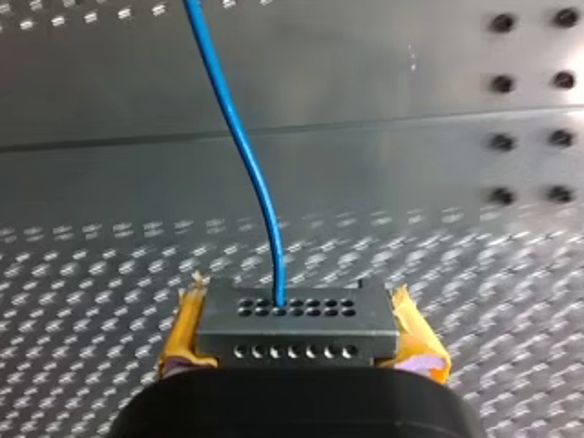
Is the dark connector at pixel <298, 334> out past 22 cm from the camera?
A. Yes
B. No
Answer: B
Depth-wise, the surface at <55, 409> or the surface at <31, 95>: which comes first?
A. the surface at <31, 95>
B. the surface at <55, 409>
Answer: A
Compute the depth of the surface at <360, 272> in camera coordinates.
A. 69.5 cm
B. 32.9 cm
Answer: B
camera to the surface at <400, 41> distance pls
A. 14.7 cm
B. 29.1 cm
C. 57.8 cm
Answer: B
